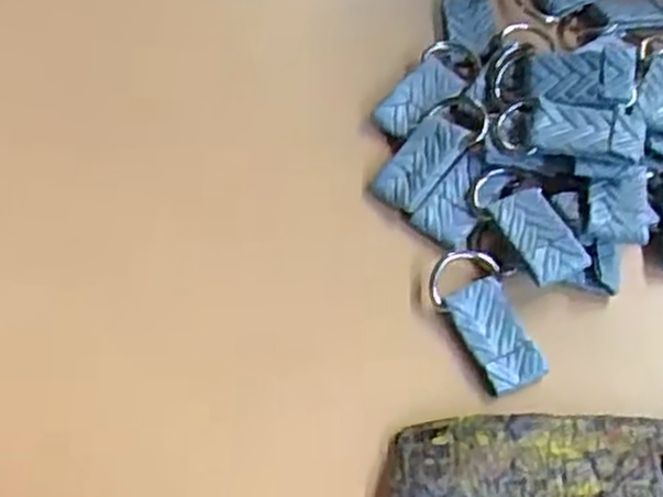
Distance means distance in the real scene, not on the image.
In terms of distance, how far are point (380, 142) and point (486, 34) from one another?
0.065 meters

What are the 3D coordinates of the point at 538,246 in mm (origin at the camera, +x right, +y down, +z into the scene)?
(67, -1, 274)

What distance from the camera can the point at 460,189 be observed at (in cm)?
29.7

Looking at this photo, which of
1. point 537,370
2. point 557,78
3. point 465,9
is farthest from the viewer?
point 465,9

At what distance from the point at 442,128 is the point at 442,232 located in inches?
1.55

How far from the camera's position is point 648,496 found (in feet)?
0.788

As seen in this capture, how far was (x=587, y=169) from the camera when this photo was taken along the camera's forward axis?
28.3 cm

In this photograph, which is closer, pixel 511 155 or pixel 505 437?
pixel 505 437

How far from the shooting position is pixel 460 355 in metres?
0.272

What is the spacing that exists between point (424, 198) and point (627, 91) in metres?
0.079

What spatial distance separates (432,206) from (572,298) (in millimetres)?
57

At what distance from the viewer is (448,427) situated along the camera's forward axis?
0.250 metres

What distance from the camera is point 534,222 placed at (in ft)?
0.920

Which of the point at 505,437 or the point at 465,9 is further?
the point at 465,9

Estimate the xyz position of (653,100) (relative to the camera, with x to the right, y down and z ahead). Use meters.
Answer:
(0.116, -0.053, 0.301)

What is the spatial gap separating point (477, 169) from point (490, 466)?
0.106 meters

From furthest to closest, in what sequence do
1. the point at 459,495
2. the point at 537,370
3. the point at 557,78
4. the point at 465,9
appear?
the point at 465,9 > the point at 557,78 > the point at 537,370 > the point at 459,495

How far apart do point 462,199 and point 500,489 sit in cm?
10.2

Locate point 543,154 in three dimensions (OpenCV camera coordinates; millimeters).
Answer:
(73, -32, 290)

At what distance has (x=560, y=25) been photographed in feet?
1.133

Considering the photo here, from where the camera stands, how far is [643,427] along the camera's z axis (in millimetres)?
248

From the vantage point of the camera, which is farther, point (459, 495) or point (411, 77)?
point (411, 77)

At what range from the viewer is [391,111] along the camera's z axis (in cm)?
31.3
